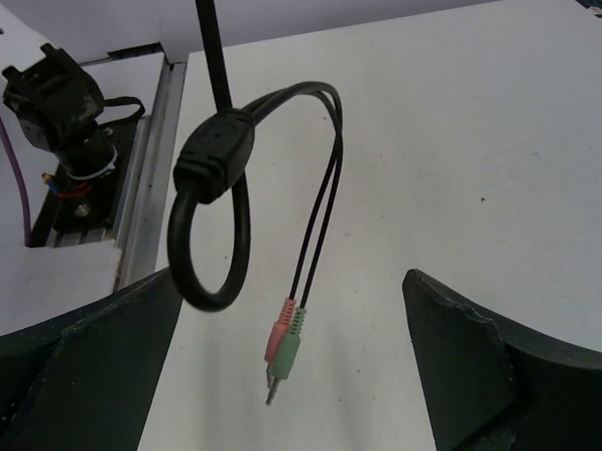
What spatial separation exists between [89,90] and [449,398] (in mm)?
472

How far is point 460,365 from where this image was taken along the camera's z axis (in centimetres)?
9.8

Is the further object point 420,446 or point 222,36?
point 222,36

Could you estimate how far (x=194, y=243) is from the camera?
431 millimetres

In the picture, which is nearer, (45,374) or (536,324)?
(45,374)

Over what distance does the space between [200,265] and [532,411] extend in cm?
37.3

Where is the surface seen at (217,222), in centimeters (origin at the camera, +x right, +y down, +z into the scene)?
(-9.4, -0.3, 44.5)

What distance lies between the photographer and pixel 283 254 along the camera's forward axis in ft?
1.33

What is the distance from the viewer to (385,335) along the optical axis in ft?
1.10

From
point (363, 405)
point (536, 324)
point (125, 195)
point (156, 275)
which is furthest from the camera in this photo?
point (125, 195)

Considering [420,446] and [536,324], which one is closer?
[420,446]

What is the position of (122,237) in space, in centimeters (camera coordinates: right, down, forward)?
(-20.5, 1.4, 45.5)

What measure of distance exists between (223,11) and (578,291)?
66.9 cm

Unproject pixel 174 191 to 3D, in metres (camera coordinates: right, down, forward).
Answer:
(-0.159, -0.043, 0.504)

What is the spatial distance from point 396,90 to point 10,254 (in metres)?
0.53

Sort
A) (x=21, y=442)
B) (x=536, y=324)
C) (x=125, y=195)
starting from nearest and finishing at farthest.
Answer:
(x=21, y=442)
(x=536, y=324)
(x=125, y=195)

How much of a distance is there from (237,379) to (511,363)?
0.29 m

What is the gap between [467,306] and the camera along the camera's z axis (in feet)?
0.35

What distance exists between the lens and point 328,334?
0.34 m

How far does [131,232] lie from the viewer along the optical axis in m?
0.47

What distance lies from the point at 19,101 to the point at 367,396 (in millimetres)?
437

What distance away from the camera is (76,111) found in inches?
16.92

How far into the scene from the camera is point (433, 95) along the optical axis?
540 millimetres
